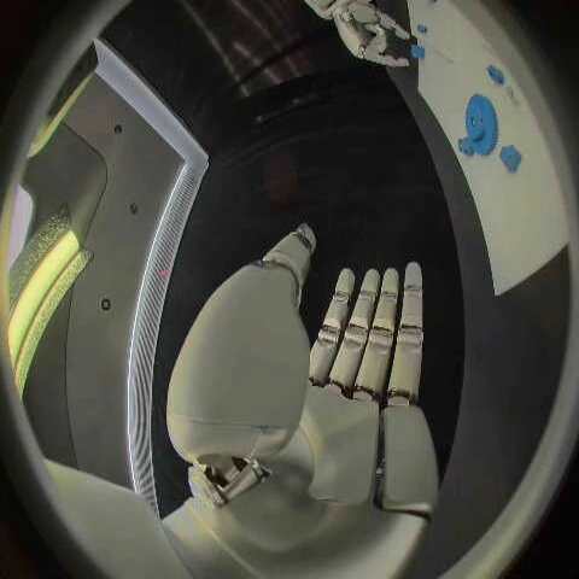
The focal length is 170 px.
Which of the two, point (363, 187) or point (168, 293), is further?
point (168, 293)

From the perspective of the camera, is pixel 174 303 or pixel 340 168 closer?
pixel 340 168

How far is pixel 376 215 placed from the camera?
1.874 feet

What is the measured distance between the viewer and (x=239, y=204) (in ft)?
3.08

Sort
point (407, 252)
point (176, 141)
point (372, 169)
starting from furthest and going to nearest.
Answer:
point (176, 141) → point (372, 169) → point (407, 252)

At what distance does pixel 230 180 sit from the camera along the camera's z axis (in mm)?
1065

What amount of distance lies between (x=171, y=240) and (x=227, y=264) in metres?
0.75

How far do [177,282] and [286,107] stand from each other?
139.6 centimetres

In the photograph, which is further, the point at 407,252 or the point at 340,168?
the point at 340,168

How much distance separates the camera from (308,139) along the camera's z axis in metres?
0.84

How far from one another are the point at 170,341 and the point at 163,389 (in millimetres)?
304

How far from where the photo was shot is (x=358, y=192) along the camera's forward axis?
0.63 metres

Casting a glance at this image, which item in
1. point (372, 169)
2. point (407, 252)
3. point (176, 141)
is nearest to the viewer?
point (407, 252)

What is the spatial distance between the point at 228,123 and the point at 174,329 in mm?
1451

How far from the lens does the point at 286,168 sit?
847mm

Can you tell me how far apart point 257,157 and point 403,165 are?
926mm

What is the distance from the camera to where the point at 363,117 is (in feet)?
2.37

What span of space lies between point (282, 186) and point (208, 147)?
1.11m

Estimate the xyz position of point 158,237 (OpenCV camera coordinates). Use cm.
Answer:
(-108.6, -33.8, 103.0)

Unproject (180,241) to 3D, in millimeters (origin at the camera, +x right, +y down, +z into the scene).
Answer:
(-967, -325, 1184)

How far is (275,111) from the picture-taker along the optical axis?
104.3cm

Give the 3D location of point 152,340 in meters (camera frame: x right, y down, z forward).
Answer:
(-1.127, 0.335, 0.995)

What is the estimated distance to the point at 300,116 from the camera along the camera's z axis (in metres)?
0.94
